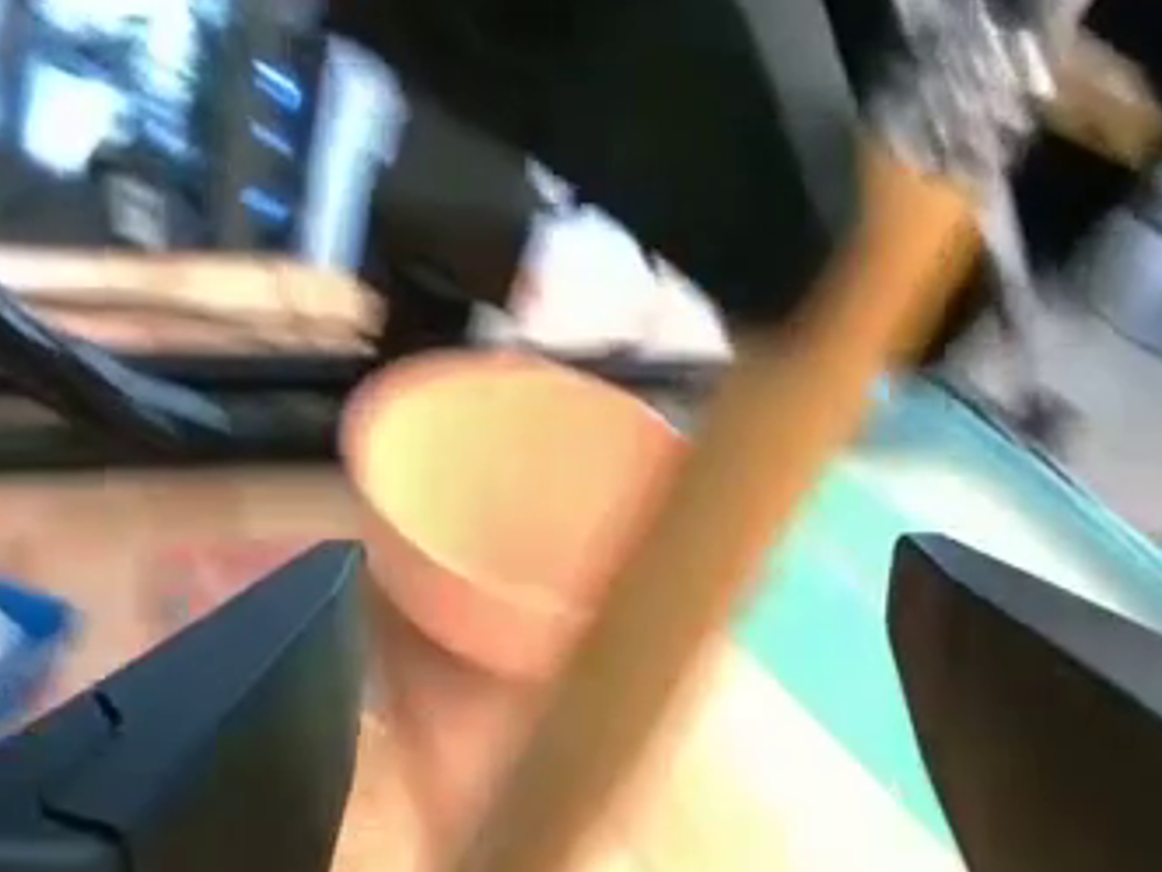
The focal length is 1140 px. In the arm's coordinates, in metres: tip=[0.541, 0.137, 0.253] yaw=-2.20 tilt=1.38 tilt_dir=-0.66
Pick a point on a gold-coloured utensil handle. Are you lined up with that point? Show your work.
Gold-coloured utensil handle: pixel (694, 572)
Where the gripper would land if lowered vertically: (659, 599)
Offset right in the picture: about -0.001 m
Offset up in the picture: about -0.012 m (measured parallel to the ground, though from here the point appears above the landing spot)
Picture right, in the arm's axes = (cos(yaw), sin(yaw)) = (cos(-2.20), sin(-2.20)) = (-0.589, -0.808)
Picture up, in the arm's axes = (-sin(yaw), cos(yaw)) = (0.808, -0.589)
Move = offset right * picture right + offset up * picture up = -0.001 * (-0.589, -0.808) + (-0.012) * (0.808, -0.589) = (-0.009, 0.008) m
New position = tip + move = (0.541, 0.137) + (-0.009, 0.008) = (0.532, 0.145) m
Length of the move = sqrt((-0.009)^2 + 0.008^2) = 0.012 m
Lined up (within 0.02 m)? 0.012 < 0.02, so yes
